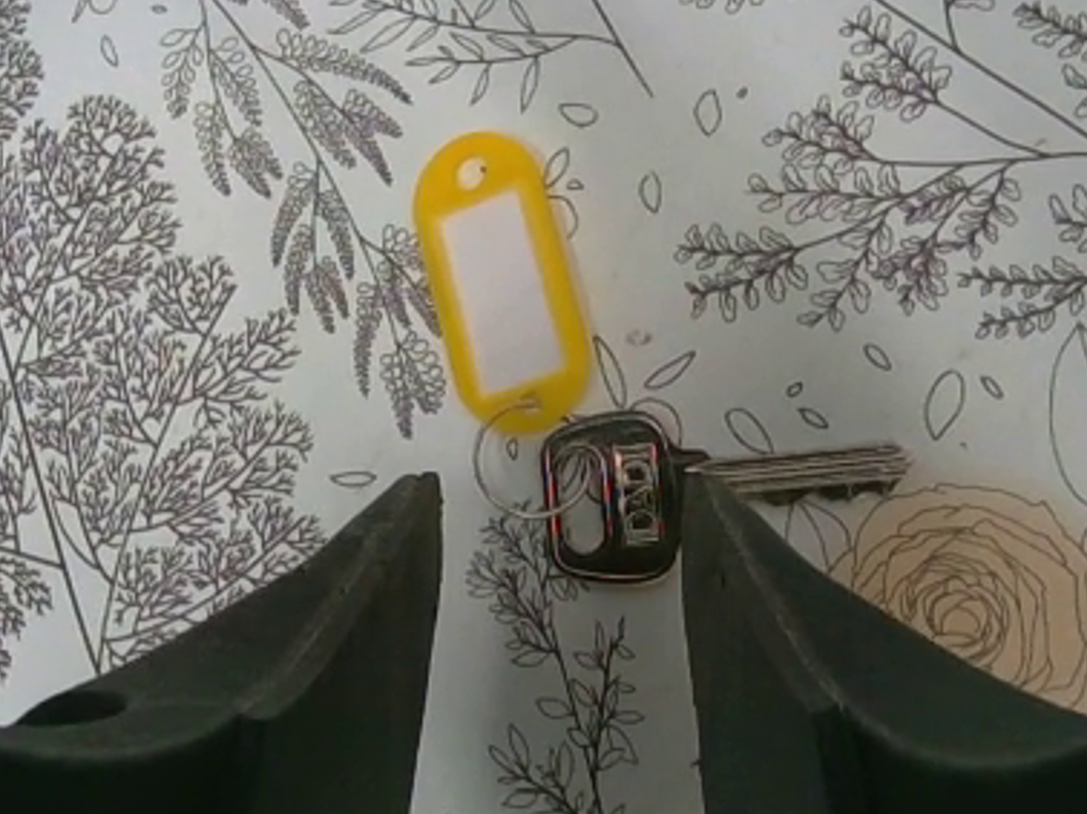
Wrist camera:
Operator: The yellow tag — real length (cm)? A rough figure will do. Number only.
Robot: 5
Operator: Any idea how wide the yellow tag is (cm)? A rough figure will do. Number only.
Robot: 2
